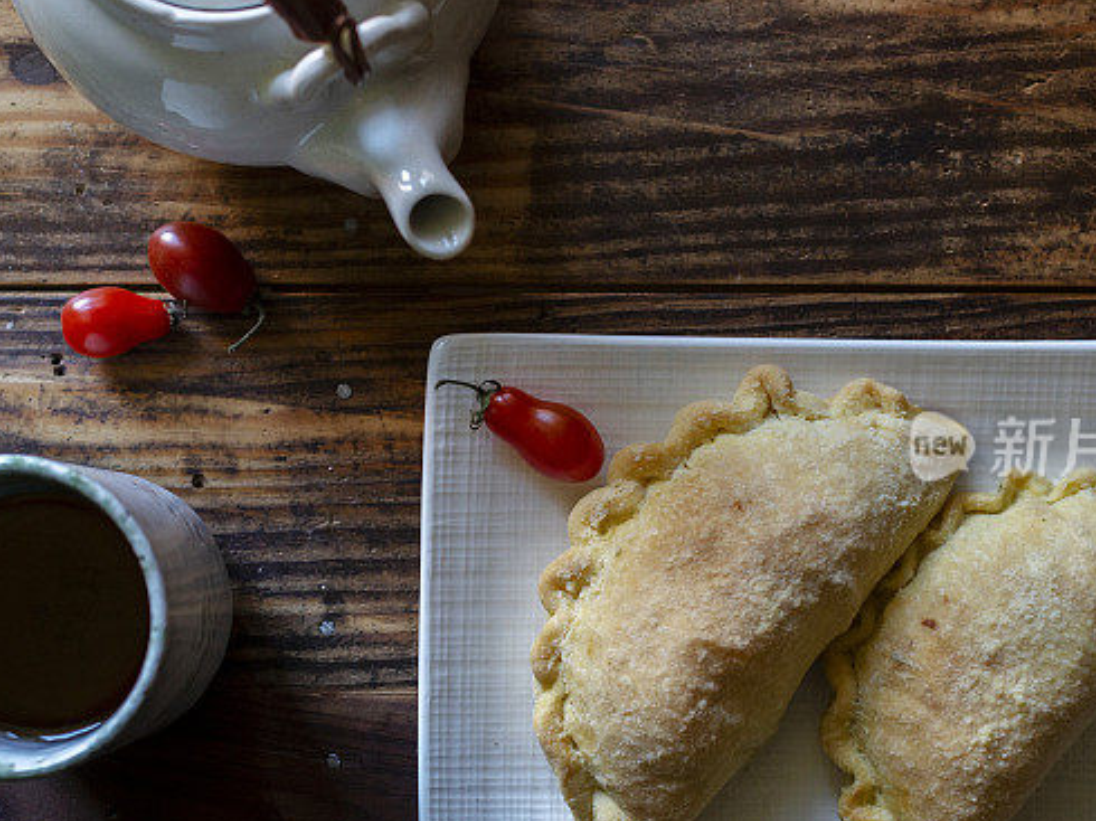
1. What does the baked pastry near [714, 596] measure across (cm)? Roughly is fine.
8
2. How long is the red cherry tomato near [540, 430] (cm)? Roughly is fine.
5
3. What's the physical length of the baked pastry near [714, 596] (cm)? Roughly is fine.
14
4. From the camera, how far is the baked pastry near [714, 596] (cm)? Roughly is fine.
44
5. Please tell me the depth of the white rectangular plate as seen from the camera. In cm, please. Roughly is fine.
47
